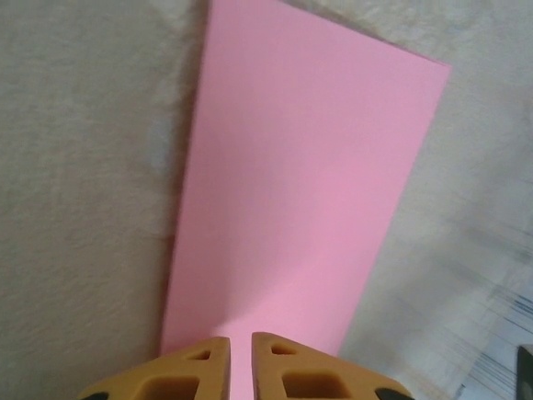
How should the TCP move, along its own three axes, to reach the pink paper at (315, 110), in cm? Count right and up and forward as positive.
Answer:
2, 6, 2
